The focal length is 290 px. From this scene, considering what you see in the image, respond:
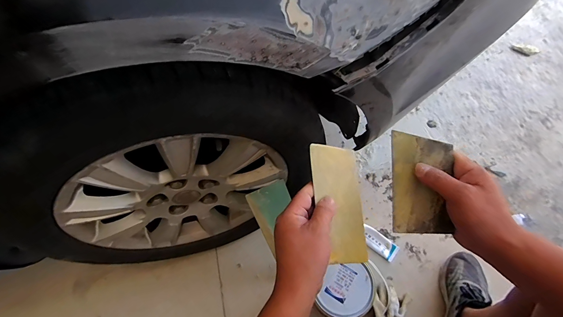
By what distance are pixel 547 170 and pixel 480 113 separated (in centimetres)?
28.0

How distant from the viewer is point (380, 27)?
39.0cm

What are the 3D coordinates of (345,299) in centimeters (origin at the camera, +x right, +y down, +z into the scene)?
(14.8, 32.5, 67.5)

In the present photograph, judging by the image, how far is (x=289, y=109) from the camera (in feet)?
1.696

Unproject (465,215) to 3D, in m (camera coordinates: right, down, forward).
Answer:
(0.210, 0.065, 0.334)

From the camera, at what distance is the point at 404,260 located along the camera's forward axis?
852 millimetres

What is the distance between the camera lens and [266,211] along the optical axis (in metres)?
0.726

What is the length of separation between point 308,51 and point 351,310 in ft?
1.896

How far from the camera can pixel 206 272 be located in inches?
35.15

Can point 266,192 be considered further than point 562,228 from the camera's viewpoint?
No

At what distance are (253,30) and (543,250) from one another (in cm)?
38.6

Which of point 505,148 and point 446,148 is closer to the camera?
point 446,148

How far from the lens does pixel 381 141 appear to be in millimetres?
1044

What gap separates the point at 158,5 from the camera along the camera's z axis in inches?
10.03

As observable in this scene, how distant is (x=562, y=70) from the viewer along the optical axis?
1.159 metres

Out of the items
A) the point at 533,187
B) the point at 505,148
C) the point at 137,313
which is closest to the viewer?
the point at 137,313

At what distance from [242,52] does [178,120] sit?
0.171 m

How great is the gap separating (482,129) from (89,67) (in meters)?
1.215

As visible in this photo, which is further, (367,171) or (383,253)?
(367,171)

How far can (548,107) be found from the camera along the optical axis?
1098 millimetres

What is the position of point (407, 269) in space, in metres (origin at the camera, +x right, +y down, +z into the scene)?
(0.360, 0.318, 0.839)

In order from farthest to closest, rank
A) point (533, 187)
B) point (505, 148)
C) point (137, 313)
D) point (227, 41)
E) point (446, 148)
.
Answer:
point (505, 148) > point (533, 187) > point (137, 313) > point (446, 148) > point (227, 41)

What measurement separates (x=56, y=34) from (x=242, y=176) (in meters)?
0.458
